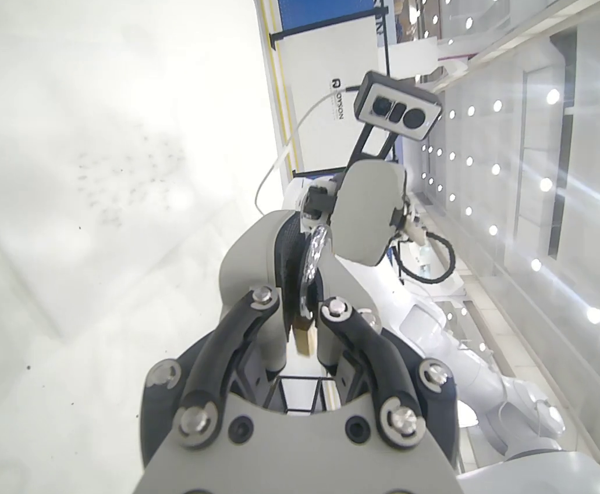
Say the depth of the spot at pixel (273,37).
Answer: About 256.1 centimeters
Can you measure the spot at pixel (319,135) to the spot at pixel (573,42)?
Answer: About 402.2 centimeters
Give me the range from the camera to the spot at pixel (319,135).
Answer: About 286.6 centimeters
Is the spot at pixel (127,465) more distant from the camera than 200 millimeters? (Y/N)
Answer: Y
